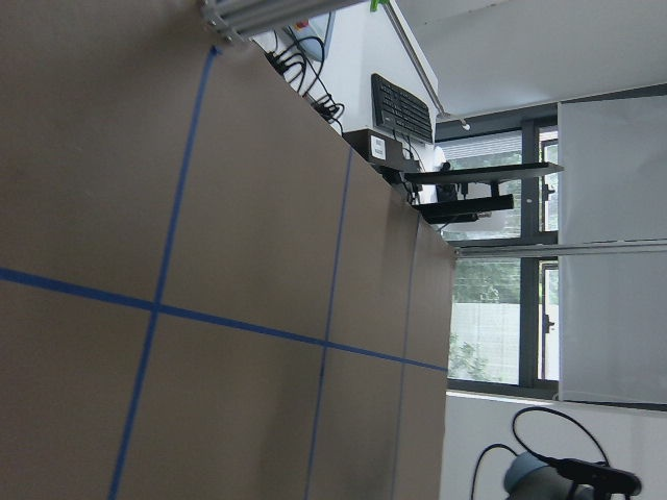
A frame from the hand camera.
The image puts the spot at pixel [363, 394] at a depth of one hundred centimetres.
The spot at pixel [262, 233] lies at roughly seventy-one centimetres from the camera.
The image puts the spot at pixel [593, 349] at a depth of two hundred forty-six centimetres.
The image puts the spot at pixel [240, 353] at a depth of sixty-six centimetres.
